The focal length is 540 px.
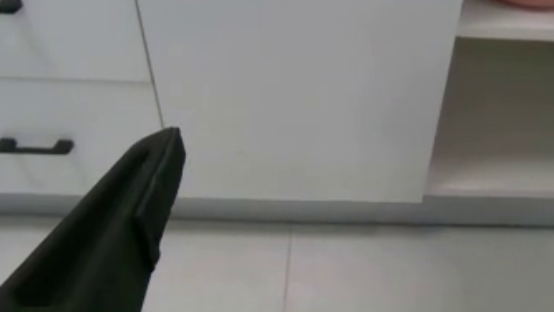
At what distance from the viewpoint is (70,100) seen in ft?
2.57

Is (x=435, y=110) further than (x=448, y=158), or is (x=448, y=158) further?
(x=448, y=158)

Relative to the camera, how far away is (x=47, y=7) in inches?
27.56

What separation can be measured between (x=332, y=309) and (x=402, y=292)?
0.12 m

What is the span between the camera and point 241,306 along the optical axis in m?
0.84

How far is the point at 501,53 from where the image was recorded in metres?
1.08

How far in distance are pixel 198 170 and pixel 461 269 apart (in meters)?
0.45

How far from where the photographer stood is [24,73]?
0.77 m

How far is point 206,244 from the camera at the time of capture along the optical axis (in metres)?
0.93

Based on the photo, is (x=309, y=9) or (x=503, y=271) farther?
(x=503, y=271)

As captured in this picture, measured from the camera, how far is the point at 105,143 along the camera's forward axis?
82.3 cm

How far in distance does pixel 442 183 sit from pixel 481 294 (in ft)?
0.62

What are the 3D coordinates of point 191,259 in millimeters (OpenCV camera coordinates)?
(-133, 169, 909)

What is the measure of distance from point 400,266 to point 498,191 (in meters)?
0.20

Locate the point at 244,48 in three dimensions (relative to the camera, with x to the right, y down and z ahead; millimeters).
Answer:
(-36, -132, 700)

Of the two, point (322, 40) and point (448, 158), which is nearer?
point (322, 40)

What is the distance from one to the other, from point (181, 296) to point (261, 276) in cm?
12.3

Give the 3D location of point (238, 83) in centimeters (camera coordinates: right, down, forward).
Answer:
(-4.7, -9.3, 73.2)

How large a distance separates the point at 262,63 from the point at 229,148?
150 millimetres

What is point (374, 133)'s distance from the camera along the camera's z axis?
2.475 ft

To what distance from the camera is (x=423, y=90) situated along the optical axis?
0.70 m
